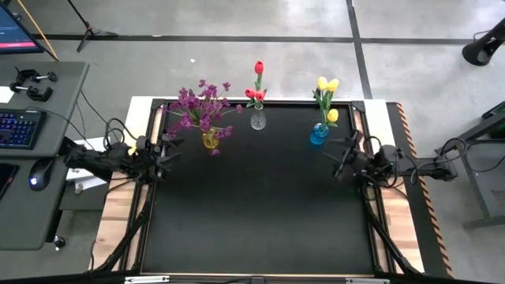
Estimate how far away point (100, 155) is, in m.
0.871
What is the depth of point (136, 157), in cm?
81.8
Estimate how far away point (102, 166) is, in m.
0.921
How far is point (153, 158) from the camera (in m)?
0.786
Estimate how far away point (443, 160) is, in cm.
86.4
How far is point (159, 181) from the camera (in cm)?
76.5
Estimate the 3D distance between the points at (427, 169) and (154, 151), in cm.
92.5
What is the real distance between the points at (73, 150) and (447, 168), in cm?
129.4
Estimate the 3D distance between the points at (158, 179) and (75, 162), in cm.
39.1
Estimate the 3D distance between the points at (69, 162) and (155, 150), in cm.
36.5
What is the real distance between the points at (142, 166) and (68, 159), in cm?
30.9
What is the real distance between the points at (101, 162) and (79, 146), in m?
0.109
